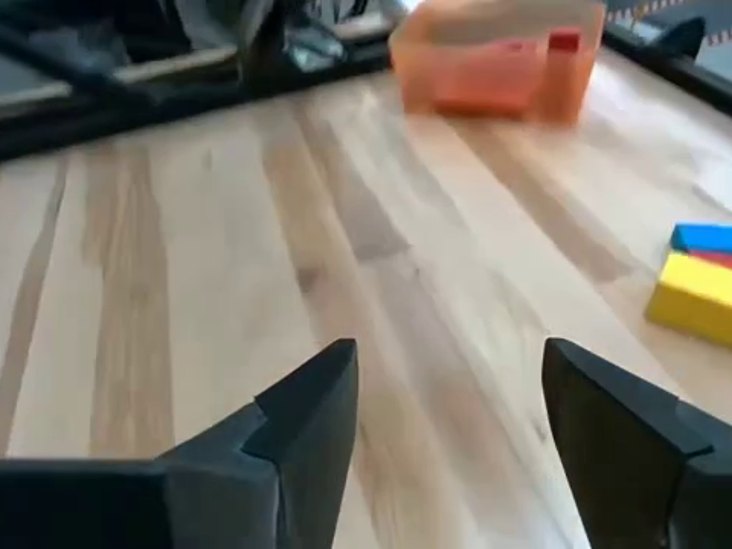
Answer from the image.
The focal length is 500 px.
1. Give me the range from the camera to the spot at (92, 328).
about 34.1 centimetres
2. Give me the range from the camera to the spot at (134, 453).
about 27.0 centimetres
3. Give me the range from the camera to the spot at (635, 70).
about 49.8 centimetres
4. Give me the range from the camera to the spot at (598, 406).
about 7.7 centimetres
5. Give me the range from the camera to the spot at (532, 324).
about 29.2 centimetres
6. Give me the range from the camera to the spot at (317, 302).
about 32.9 centimetres
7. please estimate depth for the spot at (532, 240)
about 34.2 centimetres
